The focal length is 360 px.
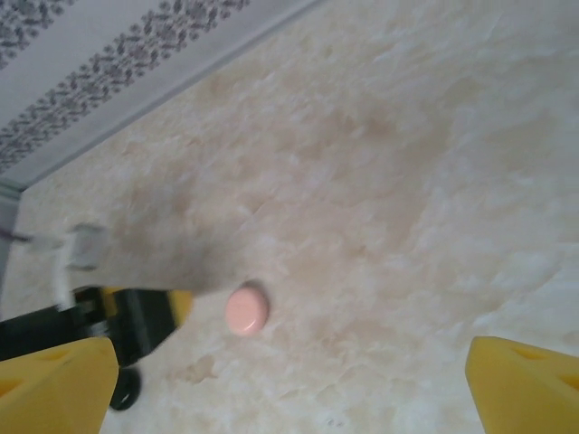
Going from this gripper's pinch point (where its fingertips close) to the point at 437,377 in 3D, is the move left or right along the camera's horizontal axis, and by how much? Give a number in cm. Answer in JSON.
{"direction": "right", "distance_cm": 11.5}

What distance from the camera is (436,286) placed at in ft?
0.974

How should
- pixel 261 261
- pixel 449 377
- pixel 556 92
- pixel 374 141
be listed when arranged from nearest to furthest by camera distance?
pixel 449 377 < pixel 556 92 < pixel 374 141 < pixel 261 261

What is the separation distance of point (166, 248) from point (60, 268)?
6.86 inches

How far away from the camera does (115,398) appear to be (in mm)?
420

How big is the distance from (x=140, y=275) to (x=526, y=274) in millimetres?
448

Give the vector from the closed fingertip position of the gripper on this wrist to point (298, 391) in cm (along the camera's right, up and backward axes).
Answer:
(0.7, -12.4, -23.5)

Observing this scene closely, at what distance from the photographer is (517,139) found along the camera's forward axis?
29.9 centimetres

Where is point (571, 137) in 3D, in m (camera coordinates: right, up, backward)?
(0.223, 0.066, -0.279)

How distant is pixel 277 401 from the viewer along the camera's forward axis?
336mm

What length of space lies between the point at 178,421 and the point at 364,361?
0.736 feet

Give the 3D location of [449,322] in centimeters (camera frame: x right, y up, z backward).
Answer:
(12.8, -8.2, -28.4)

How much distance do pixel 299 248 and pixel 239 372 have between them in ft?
0.468

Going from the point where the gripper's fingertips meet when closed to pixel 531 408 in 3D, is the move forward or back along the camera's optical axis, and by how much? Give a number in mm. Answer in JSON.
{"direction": "back", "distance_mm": 23}

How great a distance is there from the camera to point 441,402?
0.269 m

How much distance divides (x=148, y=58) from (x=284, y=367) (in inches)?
19.85

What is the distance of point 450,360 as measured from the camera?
0.275m

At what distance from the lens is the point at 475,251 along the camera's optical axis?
29.0 cm

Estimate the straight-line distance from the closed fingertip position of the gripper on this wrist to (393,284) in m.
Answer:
0.241

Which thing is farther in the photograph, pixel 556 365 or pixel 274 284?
pixel 274 284

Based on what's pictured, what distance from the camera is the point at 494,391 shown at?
0.270 ft

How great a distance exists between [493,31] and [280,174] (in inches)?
10.07

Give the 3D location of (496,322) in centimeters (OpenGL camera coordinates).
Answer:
(15.7, -7.7, -26.7)

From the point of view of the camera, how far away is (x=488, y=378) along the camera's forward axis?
0.279ft

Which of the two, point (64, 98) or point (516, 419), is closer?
point (516, 419)

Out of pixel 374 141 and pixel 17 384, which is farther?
pixel 374 141

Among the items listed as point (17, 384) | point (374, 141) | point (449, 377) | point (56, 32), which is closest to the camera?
point (17, 384)
